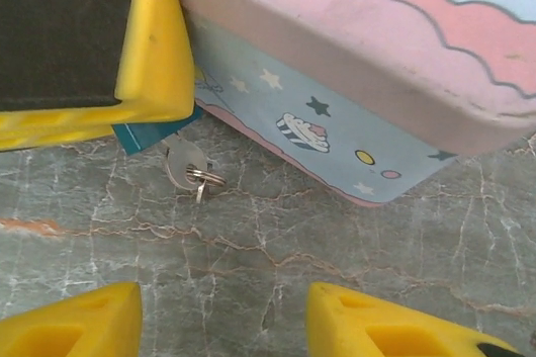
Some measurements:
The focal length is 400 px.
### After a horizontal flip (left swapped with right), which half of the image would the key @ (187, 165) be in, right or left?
right

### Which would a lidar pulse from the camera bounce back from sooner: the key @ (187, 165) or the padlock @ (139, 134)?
the padlock

